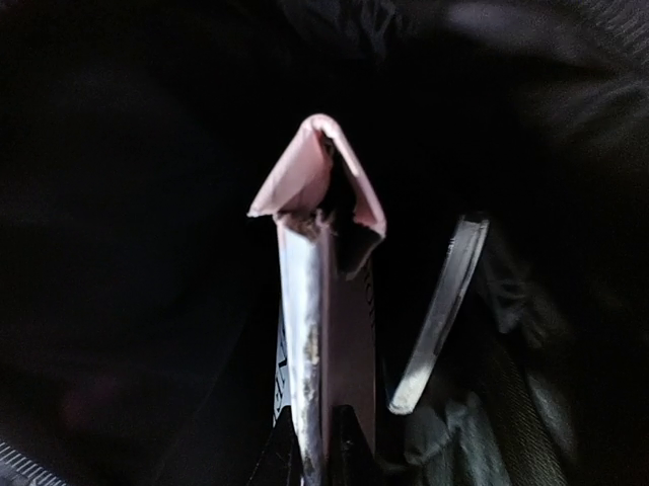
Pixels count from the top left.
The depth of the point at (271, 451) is 2.7 inches.
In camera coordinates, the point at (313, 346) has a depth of 2.8 inches.
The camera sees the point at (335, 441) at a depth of 2.9 inches.
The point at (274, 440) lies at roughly 2.9 inches from the camera.
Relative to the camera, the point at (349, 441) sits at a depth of 2.8 inches.
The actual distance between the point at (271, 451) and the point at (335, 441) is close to 0.6 inches.
